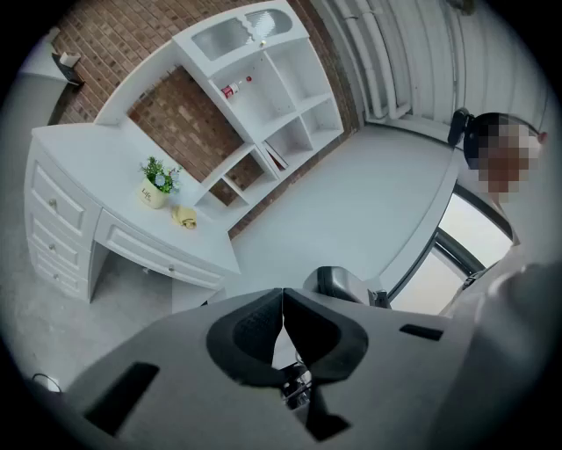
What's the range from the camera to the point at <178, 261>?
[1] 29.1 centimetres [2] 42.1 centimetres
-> 2
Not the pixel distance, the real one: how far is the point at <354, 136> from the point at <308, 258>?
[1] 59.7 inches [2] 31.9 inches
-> 1
